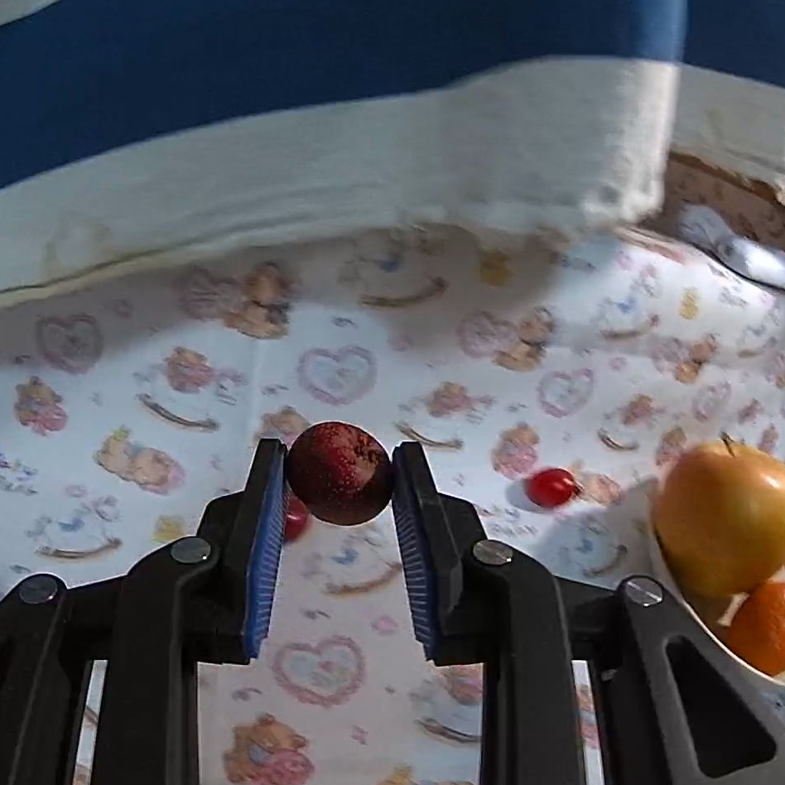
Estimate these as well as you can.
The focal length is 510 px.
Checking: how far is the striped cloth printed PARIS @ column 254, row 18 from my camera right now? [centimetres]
13.7
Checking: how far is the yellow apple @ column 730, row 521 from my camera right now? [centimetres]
16.3
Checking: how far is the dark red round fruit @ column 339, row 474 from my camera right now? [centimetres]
11.1
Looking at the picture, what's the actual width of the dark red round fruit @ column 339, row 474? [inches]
1.0
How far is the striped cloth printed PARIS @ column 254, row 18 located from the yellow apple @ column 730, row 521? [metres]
0.274
